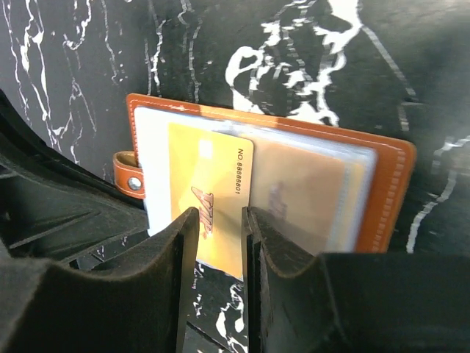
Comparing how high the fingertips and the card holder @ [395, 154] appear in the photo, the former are lower.
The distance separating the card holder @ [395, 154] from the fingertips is 84 millimeters.
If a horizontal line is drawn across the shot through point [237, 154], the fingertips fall below it.
